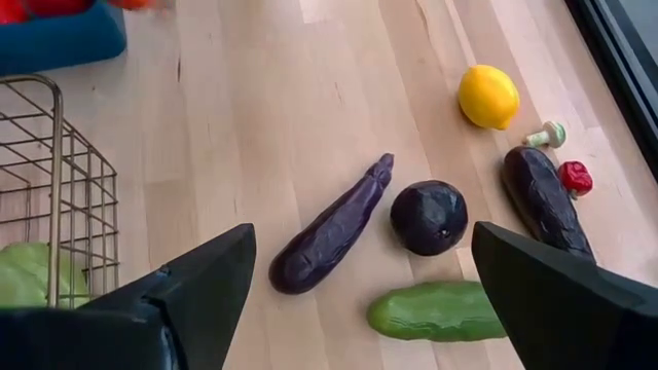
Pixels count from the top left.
**Question:** Measure how far the long purple eggplant seen at (x=316, y=250) sits above or below the gripper's centerline in the wrist view.
Options: 95 mm up | 95 mm down
**Answer:** 95 mm down

**Question:** If the end effector wanted to touch the cucumber seen at (x=435, y=311), how should it shift along each of its own axes?
Options: 77 mm right, then 135 mm up, then 120 mm forward | 77 mm left, then 135 mm down, then 120 mm forward | 77 mm left, then 135 mm up, then 120 mm forward | 77 mm right, then 135 mm down, then 120 mm forward
**Answer:** 77 mm right, then 135 mm down, then 120 mm forward

**Question:** Is the produce seen at (x=428, y=210) beyond where the jaws end up after a 70 mm advance along their pointing direction?
Options: Yes | No
**Answer:** Yes

**Question:** What left-right shift would put the TCP in line with the long purple eggplant seen at (x=316, y=250)?
Options: 21 mm left | 21 mm right
**Answer:** 21 mm left

**Question:** Is the produce seen at (x=428, y=210) on the gripper's right or left side?
Options: left | right
**Answer:** right

**Question:** camera to the long purple eggplant seen at (x=316, y=250) distance pls
Options: 282 mm | 144 mm
**Answer:** 282 mm

